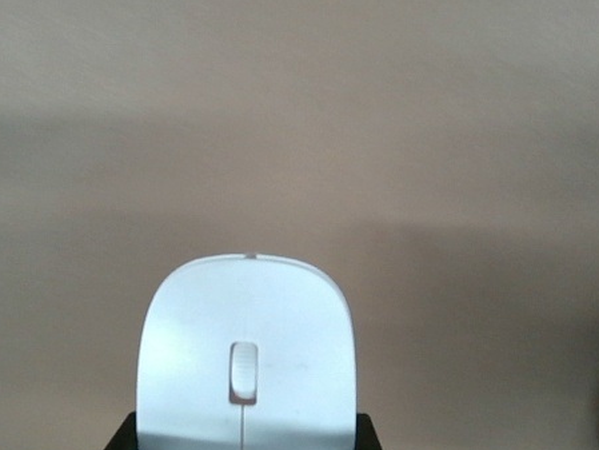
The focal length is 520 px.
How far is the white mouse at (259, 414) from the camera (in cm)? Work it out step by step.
Actual span ≈ 5.7 cm
Opposite edges: (138, 414), (355, 414)
Span in pixels = 355 - 138 = 217 px
Distance from the camera = focal length * actual span / span in pixels = 520 * 5.7 / 217 = 13.7 cm
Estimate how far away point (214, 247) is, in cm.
24.7
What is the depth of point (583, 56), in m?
0.204
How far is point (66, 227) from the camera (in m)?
0.254
